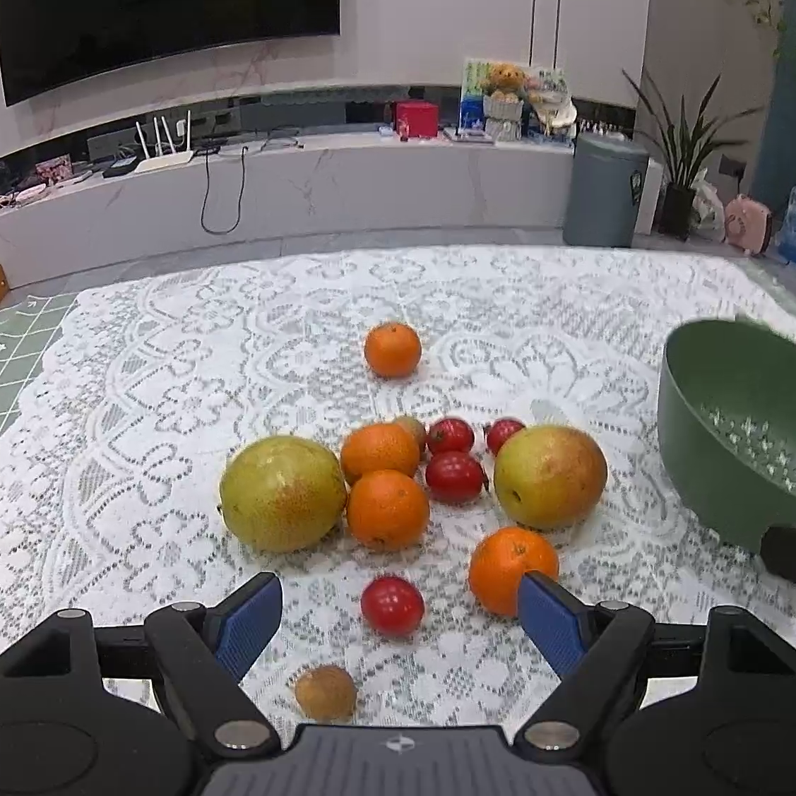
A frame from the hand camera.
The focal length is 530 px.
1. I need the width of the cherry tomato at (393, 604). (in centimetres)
That'd be about 3.3 centimetres.
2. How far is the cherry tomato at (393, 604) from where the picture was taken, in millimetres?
Somewhere near 248 millimetres.
